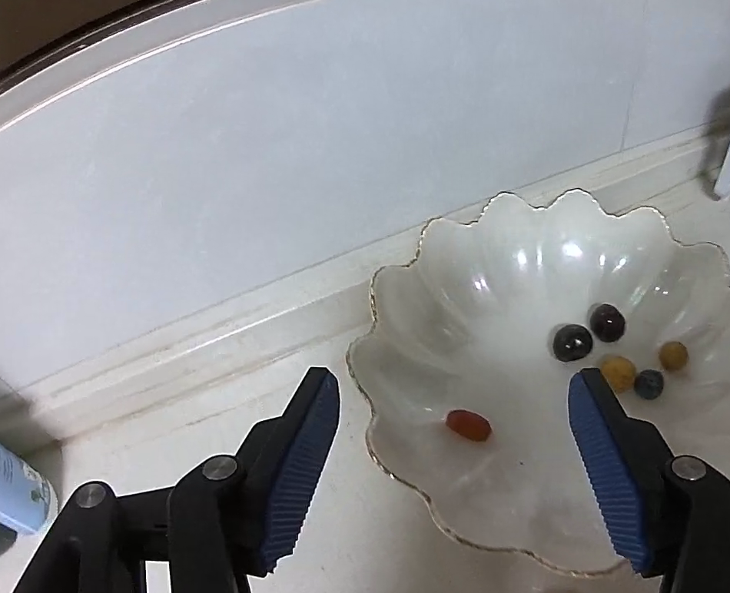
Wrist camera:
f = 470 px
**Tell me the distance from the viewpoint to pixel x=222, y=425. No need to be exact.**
35 cm

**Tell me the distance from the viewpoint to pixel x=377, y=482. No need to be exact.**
30 cm

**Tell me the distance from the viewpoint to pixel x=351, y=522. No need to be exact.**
29 cm

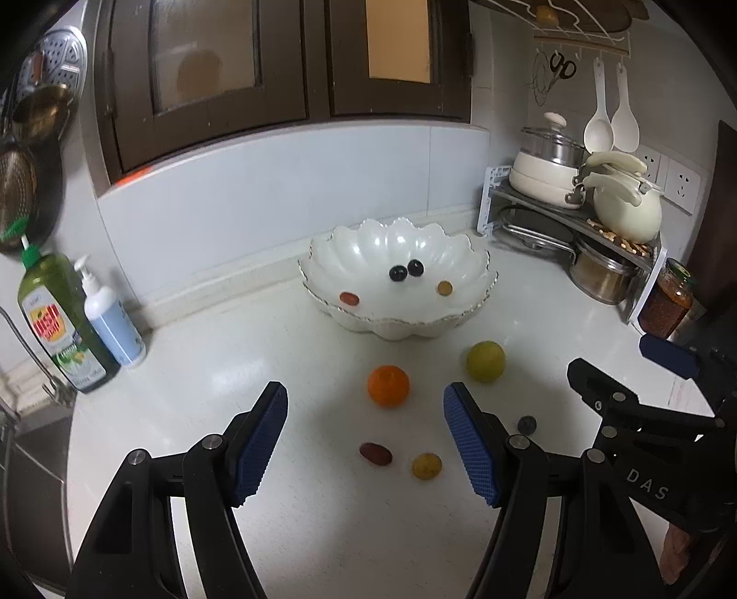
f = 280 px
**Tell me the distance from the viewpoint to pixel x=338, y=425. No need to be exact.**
28 cm

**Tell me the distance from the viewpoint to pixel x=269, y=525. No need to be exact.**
19 cm

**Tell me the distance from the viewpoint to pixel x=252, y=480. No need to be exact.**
7 cm

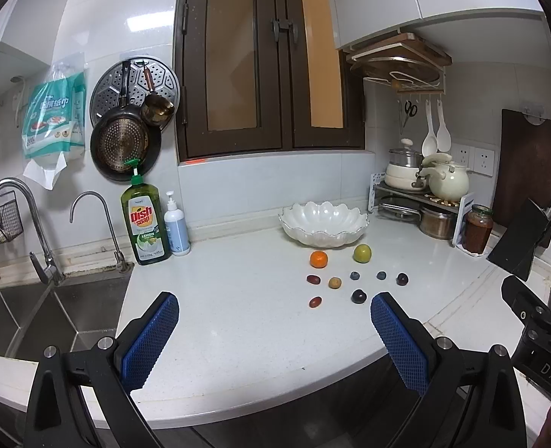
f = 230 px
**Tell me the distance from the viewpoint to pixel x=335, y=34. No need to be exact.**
65 cm

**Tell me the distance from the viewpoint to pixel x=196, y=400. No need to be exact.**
24 cm

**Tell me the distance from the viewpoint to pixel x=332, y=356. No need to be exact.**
32 cm

